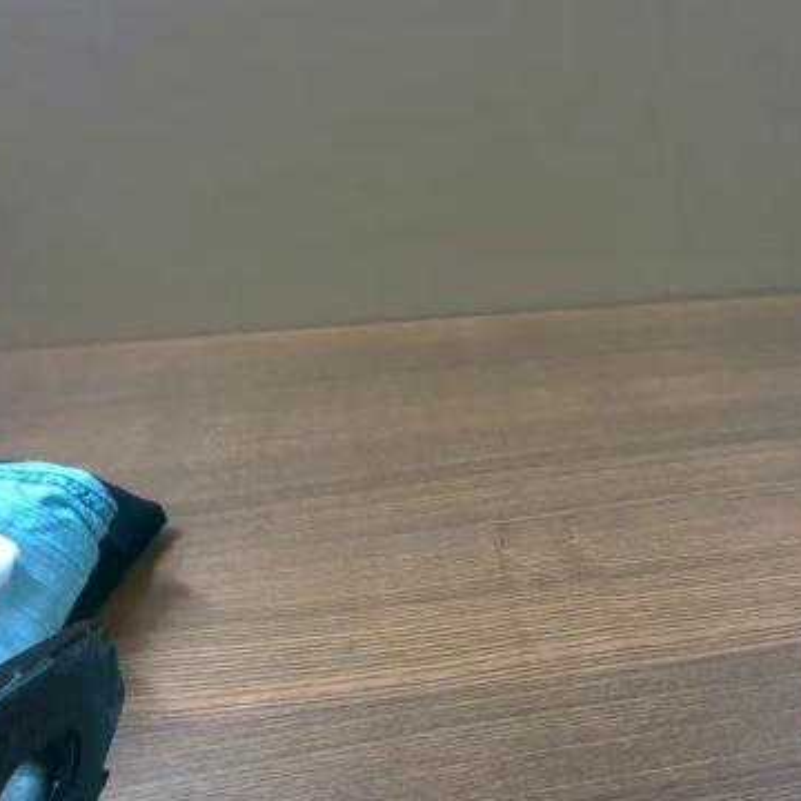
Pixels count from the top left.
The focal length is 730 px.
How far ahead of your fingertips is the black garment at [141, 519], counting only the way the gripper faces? 22.0 centimeters
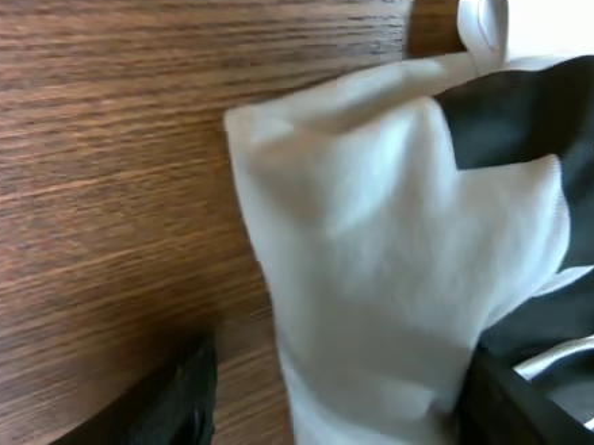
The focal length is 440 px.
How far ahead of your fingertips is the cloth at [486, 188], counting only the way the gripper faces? 0.7 centimeters
